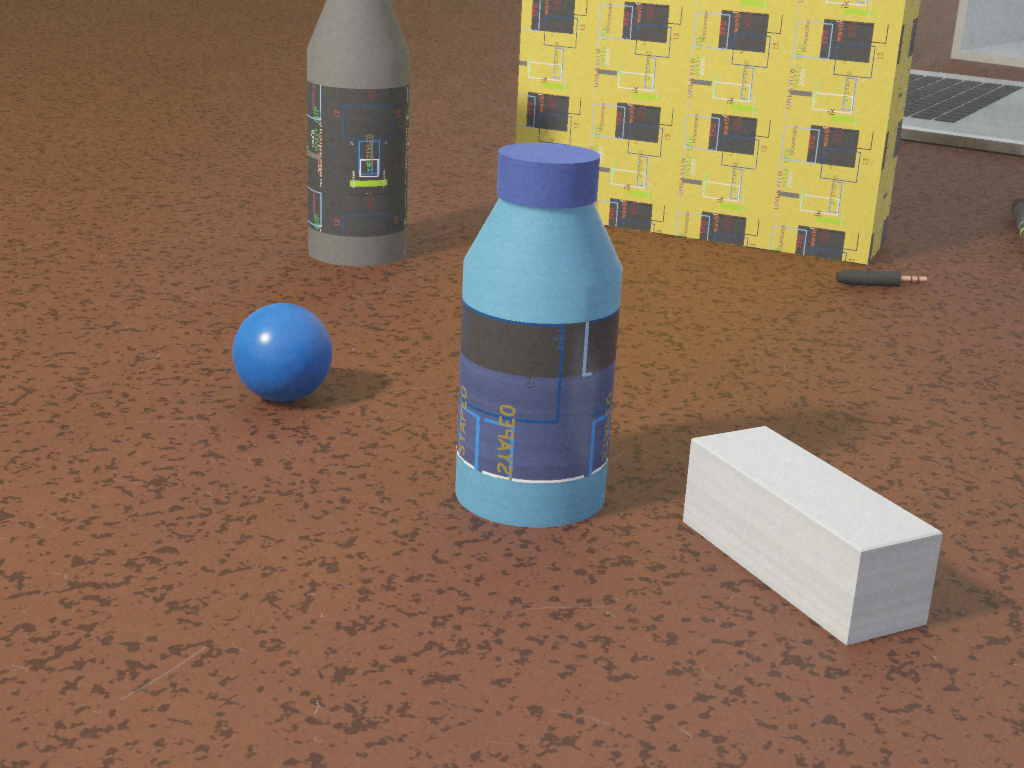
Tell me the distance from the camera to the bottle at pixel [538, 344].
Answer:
Close to 0.396 meters.
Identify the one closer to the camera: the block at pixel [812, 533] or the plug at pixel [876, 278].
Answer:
Closer: the block
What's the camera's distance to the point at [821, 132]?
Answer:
Somewhere near 0.708 meters.
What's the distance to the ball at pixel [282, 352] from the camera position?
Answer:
It's roughly 0.482 meters from the lens.
